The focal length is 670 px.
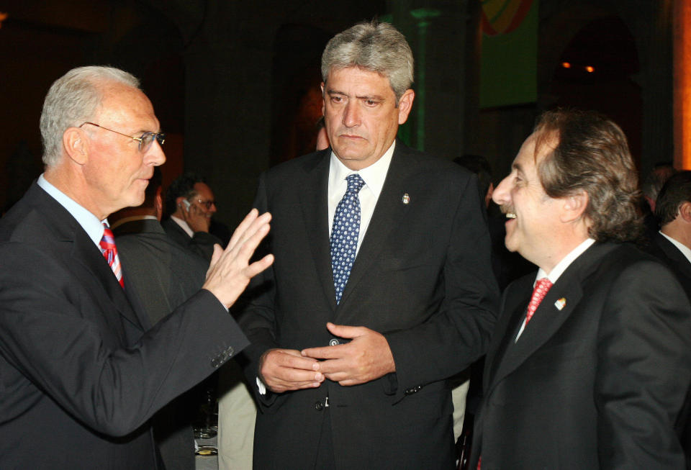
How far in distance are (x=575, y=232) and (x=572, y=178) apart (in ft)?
0.52

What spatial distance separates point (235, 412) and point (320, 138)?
145cm

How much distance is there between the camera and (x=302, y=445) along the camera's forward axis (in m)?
2.12

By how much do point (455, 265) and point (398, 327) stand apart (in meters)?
0.29

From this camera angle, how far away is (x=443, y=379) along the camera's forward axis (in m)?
2.22

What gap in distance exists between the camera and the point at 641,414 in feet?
4.79

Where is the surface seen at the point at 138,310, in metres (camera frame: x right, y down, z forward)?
(-0.58, 0.21, 1.87)

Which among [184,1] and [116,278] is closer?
[116,278]

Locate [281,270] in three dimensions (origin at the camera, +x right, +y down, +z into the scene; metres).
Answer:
(-0.22, 0.12, 2.31)

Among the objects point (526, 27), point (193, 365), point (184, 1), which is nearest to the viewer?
point (193, 365)

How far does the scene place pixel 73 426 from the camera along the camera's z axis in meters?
1.55

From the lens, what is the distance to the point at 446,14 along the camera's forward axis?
22.0 ft

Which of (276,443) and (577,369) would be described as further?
(276,443)

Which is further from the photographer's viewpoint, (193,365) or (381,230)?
(381,230)

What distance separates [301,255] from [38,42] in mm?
11951

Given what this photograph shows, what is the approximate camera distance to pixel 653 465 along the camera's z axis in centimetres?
145

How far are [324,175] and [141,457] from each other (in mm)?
1157

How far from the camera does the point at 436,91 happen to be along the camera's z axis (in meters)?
6.72

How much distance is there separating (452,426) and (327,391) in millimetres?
483

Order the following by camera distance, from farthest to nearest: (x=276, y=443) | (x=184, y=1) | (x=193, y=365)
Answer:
(x=184, y=1)
(x=276, y=443)
(x=193, y=365)

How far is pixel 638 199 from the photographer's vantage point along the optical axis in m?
1.83

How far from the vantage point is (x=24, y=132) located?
12.2 meters

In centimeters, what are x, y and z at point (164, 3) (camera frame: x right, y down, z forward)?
(-286, -367, 1052)
